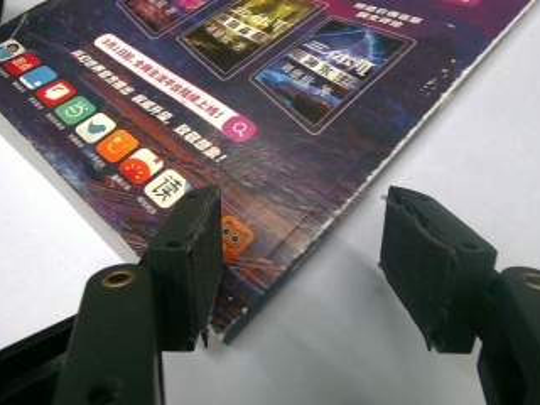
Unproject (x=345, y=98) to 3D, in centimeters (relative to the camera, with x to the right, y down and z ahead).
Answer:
(2.7, -3.7, 13.0)

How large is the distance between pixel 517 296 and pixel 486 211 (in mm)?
66

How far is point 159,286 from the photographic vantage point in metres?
0.068

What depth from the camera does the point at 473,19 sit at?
0.162 metres

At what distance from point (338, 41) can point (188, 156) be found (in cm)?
8.7

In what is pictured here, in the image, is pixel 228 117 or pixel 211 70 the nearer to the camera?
pixel 228 117

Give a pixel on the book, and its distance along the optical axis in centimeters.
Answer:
(253, 110), 12.9 centimeters

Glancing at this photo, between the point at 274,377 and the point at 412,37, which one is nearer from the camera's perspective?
the point at 274,377

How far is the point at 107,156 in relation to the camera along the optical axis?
132 mm

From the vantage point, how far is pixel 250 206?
0.332 ft

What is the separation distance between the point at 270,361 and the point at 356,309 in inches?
1.09

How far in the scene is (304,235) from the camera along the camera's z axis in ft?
0.352

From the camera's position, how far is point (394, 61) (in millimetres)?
149

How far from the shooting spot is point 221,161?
11.3 centimetres

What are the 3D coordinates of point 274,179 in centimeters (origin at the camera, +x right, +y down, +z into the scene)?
(0.1, -0.7, 10.6)

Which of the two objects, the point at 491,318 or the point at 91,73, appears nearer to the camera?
the point at 491,318

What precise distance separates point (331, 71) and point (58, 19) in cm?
13.9

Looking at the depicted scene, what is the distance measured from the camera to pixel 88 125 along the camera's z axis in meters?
0.138
